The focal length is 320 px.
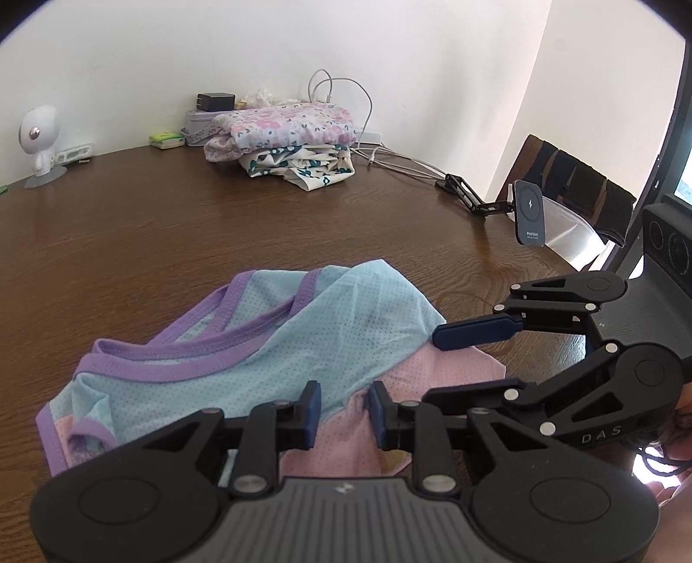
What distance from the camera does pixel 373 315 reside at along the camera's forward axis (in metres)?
0.20

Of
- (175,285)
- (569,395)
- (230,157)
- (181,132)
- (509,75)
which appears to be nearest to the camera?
(569,395)

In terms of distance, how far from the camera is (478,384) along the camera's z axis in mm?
151

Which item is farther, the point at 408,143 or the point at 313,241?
the point at 408,143

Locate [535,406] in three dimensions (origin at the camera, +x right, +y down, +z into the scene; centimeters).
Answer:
(8.5, 4.2, 12.3)

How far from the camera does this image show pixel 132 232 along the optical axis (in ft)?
0.83

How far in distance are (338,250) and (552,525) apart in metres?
0.28

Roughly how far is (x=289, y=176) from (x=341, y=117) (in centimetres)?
12.6

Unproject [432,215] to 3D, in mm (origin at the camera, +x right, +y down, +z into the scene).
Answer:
(121, -136, 421)

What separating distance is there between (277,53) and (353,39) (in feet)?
0.62

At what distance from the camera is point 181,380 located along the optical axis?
152mm

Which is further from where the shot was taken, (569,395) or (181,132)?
(181,132)

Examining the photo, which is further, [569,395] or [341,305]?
[341,305]

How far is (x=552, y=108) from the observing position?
2.880ft

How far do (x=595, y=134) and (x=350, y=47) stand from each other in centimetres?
96.7

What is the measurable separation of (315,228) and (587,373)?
27.2cm

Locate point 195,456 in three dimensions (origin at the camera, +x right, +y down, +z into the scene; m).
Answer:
(-0.036, 0.034, 0.066)

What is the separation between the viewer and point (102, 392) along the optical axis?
12.1 cm

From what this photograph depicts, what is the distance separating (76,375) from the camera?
116 millimetres

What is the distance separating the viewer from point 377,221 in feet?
1.19

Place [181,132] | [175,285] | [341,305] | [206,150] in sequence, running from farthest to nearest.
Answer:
1. [181,132]
2. [206,150]
3. [175,285]
4. [341,305]

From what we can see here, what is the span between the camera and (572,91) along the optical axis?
30.64 inches

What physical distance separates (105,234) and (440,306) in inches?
12.70
